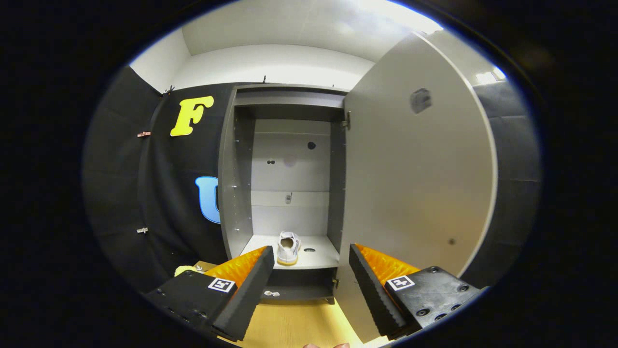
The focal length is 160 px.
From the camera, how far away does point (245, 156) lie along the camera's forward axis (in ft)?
1.865

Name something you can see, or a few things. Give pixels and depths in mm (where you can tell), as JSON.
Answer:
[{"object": "light wooden floor", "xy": [294, 324]}, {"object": "grey shoe cabinet", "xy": [240, 164], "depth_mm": 521}, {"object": "white shoe", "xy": [287, 247], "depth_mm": 490}]

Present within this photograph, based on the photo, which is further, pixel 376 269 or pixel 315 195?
pixel 315 195

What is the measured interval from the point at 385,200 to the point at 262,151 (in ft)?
1.894

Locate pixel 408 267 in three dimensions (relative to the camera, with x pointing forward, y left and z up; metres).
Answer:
(0.083, -0.070, -0.073)

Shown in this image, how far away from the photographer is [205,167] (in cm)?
82.4

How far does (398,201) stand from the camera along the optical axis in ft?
0.782

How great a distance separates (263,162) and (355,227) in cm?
49.8

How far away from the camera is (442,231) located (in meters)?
0.139

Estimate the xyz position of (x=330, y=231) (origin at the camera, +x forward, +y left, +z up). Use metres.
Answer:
(0.648, -0.075, -0.254)

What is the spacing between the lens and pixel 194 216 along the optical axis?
0.782m

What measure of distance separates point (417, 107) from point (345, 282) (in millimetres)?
539

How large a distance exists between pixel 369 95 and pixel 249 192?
0.602 meters

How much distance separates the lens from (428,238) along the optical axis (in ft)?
0.529

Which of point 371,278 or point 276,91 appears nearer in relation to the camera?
point 371,278

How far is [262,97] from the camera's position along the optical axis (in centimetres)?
39.5

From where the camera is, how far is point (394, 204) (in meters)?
0.248

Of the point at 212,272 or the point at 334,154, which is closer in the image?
the point at 212,272
